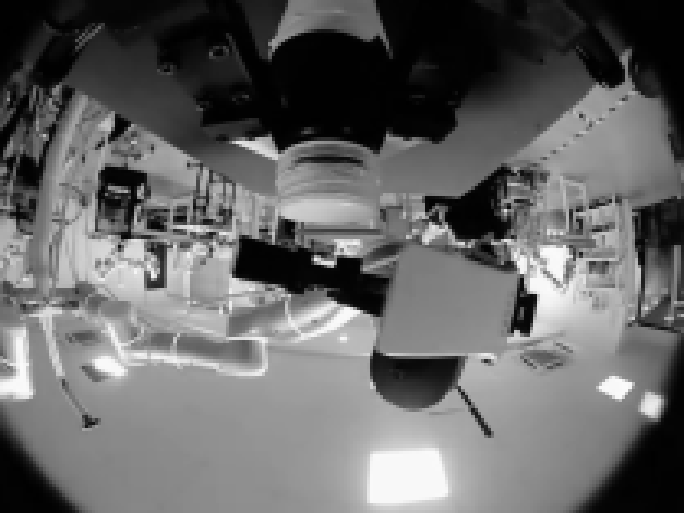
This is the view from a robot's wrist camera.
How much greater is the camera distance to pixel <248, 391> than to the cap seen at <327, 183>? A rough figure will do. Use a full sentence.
Pixel <248, 391> sits deeper in the scene than the cap seen at <327, 183>, by 2.2 m.
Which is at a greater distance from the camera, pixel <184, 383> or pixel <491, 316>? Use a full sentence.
In this photo, of pixel <184, 383> and pixel <491, 316>, the more distant one is pixel <184, 383>.
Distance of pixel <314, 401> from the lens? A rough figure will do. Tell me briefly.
The range from the camera to pixel <314, 401> is 2.3 m.
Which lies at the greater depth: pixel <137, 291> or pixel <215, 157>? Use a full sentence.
Given pixel <137, 291> and pixel <215, 157>, the farther one from the lens is pixel <137, 291>.
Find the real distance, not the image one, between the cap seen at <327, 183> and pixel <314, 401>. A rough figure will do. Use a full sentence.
In the real scene, the cap seen at <327, 183> and pixel <314, 401> are separated by 2.8 m, point to point.
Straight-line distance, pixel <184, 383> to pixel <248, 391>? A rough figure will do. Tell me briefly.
As the crow flies, pixel <184, 383> to pixel <248, 391> is 0.8 m.
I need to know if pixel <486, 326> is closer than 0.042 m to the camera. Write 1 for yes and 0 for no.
0
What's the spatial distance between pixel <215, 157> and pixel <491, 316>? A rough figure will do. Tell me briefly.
Going straight from pixel <215, 157> to pixel <491, 316> covers 0.5 m.
